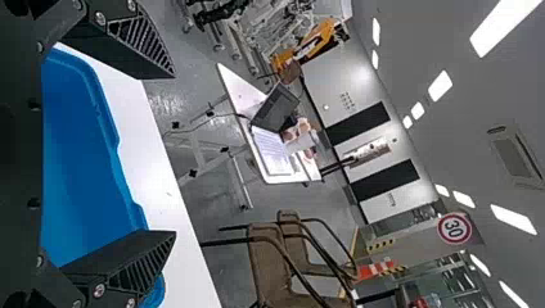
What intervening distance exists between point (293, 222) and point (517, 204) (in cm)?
418.6

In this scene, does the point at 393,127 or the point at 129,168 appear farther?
the point at 393,127

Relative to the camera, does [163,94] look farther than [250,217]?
No

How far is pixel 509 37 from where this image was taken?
2712 millimetres

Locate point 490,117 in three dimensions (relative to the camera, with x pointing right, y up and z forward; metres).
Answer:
(2.854, 0.473, 3.698)

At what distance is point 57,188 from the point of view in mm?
338

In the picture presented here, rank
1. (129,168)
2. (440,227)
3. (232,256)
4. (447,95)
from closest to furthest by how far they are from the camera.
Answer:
(129,168) → (232,256) → (440,227) → (447,95)

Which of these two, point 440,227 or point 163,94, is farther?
point 440,227

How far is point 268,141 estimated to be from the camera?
4.454 feet

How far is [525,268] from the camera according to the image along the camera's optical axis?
4.867 m

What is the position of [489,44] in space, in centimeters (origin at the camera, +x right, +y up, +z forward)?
(219.2, 112.4, 285.8)

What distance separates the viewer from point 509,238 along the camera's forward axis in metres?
4.906

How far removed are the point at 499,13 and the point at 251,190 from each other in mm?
2805

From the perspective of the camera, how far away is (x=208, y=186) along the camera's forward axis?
6.755 ft

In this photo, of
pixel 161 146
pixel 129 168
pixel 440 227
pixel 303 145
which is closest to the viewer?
pixel 129 168

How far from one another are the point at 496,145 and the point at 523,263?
2.651 m

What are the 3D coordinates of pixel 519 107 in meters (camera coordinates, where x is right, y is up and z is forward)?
(2.642, 0.497, 3.009)

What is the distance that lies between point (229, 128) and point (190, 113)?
0.658 meters

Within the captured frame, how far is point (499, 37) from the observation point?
2652 mm

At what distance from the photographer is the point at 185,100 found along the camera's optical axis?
91.32 inches

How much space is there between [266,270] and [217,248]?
54.3 cm

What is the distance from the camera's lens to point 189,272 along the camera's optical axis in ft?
1.561

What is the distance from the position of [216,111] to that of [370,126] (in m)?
6.515
